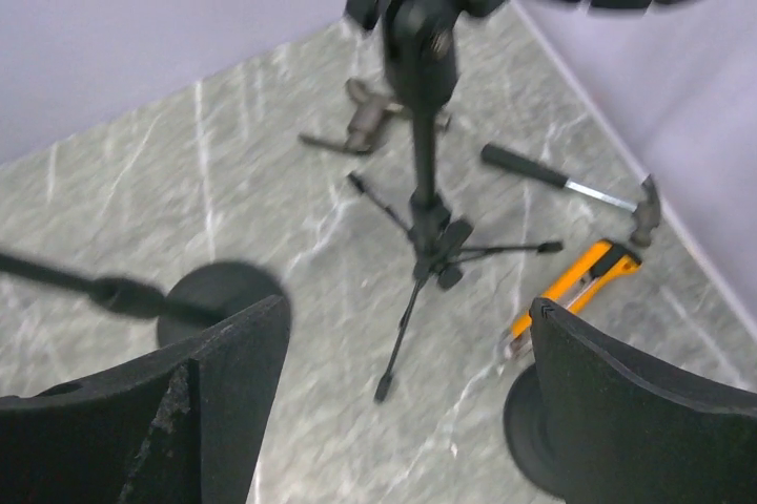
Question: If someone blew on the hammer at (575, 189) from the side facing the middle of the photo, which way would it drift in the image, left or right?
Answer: right

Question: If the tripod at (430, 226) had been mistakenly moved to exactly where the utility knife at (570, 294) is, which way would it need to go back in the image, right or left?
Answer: left

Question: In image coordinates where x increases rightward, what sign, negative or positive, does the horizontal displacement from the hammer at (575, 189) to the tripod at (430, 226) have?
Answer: negative

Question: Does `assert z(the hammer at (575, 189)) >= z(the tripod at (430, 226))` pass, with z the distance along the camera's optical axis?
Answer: yes

